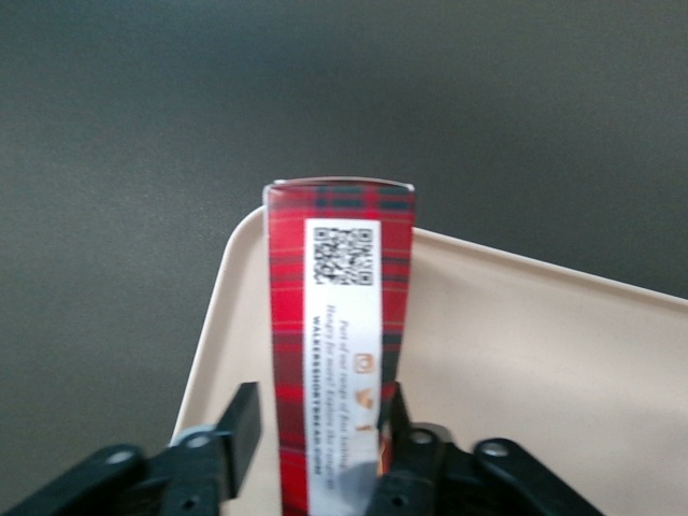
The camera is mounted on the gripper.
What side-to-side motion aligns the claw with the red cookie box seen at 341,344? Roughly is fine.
Best guess: 1 centimeter right.
